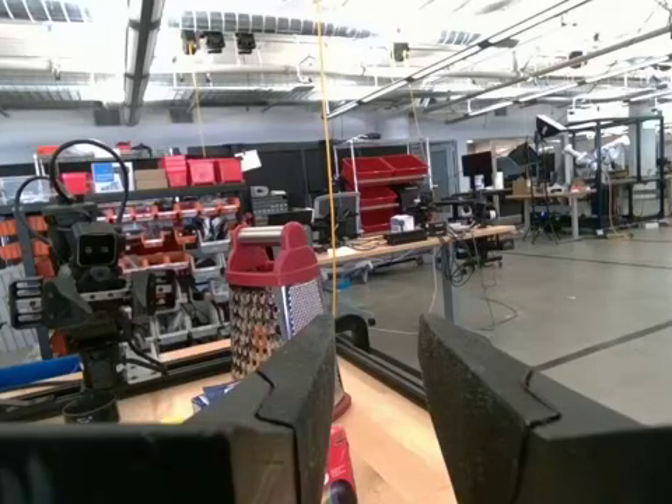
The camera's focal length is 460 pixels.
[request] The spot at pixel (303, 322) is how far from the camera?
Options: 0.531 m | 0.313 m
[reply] 0.531 m
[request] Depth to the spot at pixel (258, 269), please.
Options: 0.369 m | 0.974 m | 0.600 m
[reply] 0.600 m
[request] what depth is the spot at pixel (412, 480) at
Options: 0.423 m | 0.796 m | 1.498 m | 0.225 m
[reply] 0.423 m
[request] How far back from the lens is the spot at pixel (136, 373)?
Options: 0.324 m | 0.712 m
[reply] 0.712 m
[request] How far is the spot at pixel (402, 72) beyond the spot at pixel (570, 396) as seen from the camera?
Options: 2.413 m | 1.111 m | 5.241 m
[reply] 5.241 m
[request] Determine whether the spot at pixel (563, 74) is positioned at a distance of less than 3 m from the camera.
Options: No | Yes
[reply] No
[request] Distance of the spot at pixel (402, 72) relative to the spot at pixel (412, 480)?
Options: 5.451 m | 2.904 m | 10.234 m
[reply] 5.451 m
